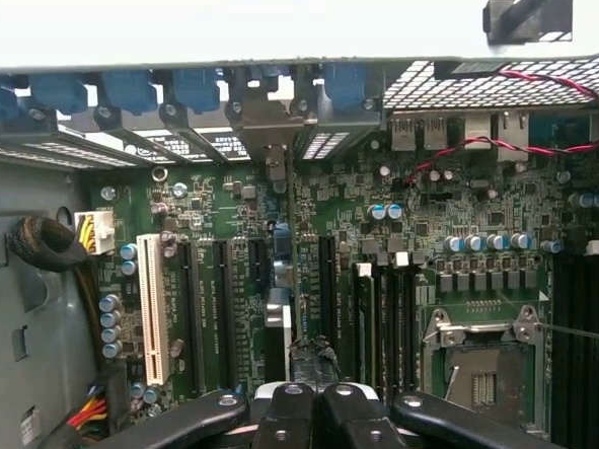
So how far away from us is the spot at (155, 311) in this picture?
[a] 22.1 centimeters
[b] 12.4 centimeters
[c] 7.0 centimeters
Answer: a
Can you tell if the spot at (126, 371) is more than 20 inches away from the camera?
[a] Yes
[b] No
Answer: b
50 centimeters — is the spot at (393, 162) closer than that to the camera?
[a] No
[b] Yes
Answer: b
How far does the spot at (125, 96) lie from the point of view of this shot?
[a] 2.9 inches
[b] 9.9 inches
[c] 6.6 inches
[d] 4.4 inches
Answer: d
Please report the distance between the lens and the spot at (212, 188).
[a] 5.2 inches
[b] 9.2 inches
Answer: b
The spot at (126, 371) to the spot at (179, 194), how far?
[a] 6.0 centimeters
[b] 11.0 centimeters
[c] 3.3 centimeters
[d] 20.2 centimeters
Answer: b
